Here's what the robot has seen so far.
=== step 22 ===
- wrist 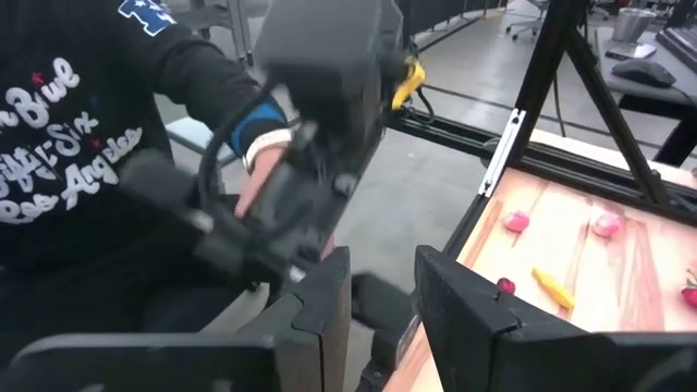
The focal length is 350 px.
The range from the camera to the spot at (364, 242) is 1.64 metres.
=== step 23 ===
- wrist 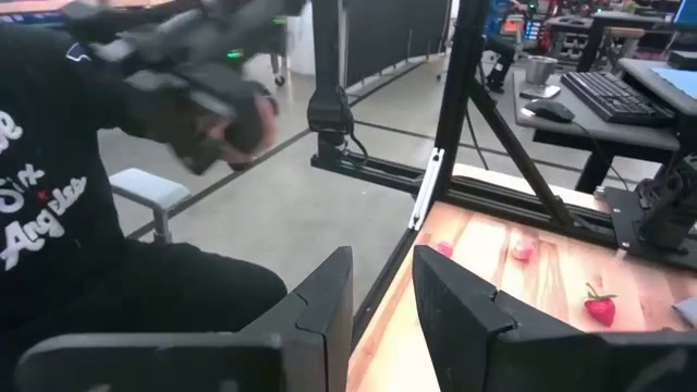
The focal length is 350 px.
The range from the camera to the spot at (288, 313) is 0.07 metres.
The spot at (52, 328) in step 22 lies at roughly 0.57 metres from the camera.
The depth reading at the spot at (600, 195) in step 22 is 0.58 metres.
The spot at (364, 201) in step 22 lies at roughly 1.87 metres from the camera.
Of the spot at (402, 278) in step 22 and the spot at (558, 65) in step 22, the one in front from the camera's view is the spot at (558, 65) in step 22.
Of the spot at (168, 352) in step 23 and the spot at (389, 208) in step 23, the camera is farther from the spot at (389, 208) in step 23.
